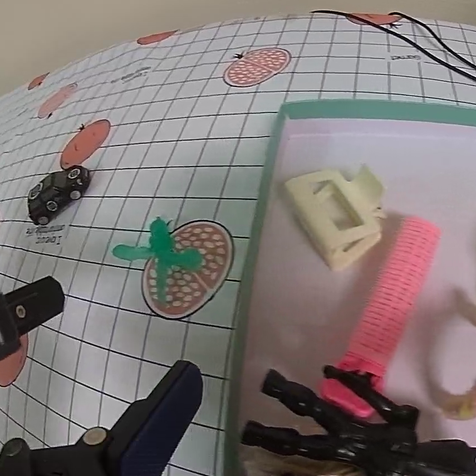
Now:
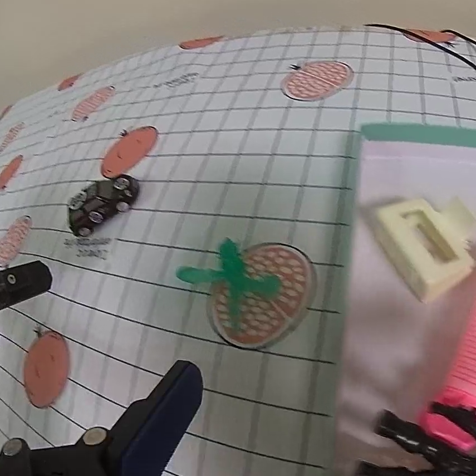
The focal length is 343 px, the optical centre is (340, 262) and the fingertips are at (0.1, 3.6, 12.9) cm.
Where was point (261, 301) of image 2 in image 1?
[186, 274]
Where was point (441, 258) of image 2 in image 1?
[350, 225]
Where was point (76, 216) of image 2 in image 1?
[34, 205]
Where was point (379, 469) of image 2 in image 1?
[266, 429]
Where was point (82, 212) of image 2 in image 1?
[40, 202]
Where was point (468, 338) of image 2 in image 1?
[371, 304]
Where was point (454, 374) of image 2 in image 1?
[355, 339]
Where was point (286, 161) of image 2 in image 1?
[219, 144]
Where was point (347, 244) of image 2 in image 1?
[261, 217]
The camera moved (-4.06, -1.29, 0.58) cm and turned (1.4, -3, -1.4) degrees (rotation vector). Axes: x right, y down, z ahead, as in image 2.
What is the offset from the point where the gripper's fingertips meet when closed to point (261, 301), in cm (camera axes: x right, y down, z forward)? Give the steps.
Same point in image 1: (186, 274)
Lens distortion: too large to triangulate
Depth by eye ~ 20.4 cm
Right of the camera = (x - centre x) * depth / focal length = (261 - 340) * 20.4 / 343 = -4.7 cm
Down from the camera = (y - centre y) * depth / focal length = (301 - 262) * 20.4 / 343 = 2.3 cm
Offset = (right, down, depth) - fingertips = (-4.7, 2.3, 20.4) - (0.1, 3.6, 12.9) = (-4.8, -1.3, 7.5) cm
Between the fingers? no
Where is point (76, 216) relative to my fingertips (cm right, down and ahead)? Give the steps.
Same point in image 1: (34, 205)
Lens distortion: too large to triangulate
Depth by eye ~ 22.2 cm
Right of the camera ~ -22.0 cm
Down from the camera ~ -3.9 cm
Offset = (right, down, depth) - fingertips = (-22.0, -3.9, 22.2) - (0.1, 3.6, 12.9) = (-22.1, -7.5, 9.3) cm
Between the fingers? no
